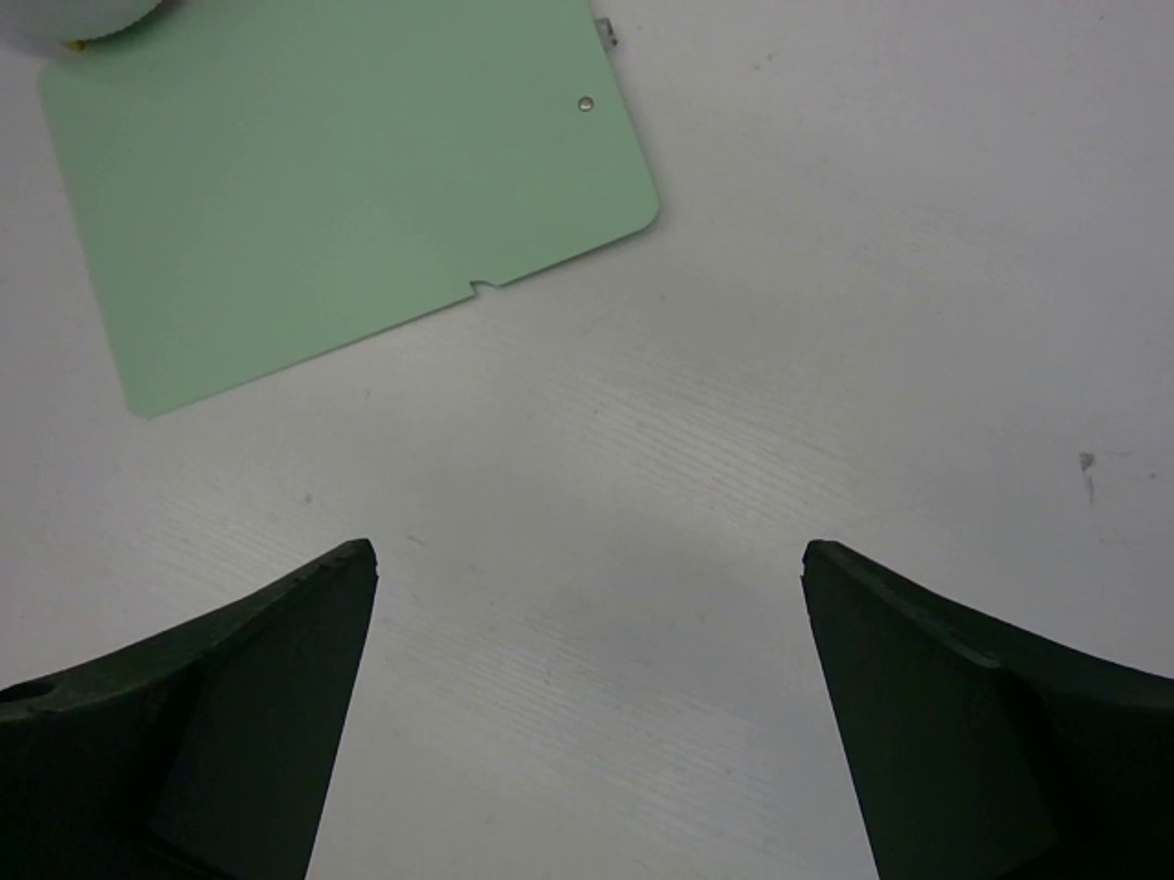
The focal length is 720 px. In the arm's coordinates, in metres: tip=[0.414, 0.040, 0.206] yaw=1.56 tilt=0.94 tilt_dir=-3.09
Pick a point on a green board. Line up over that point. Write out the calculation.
Green board: at (299, 175)
Going straight down, the gripper lands at: (626, 532)
Gap right in the picture ≈ -0.176 m
Gap up in the picture ≈ 0.196 m
Picture right, in the arm's axes = (cos(yaw), sin(yaw)) = (cos(1.56), sin(1.56)) = (0.011, 1.000)
Picture up, in the arm's axes = (-sin(yaw), cos(yaw)) = (-1.000, 0.011)
Move = gap right × picture right + gap up × picture up = -0.176 × (0.011, 1.000) + 0.196 × (-1.000, 0.011) = (-0.198, -0.174) m
Target = tip + move = (0.414, 0.040) + (-0.198, -0.174) = (0.216, -0.134) m
Length of the move = √((-0.198)² + (-0.174)²) = 0.264 m
Lined up before the move (within 0.02 m)? 0.264 ≥ 0.02, so no
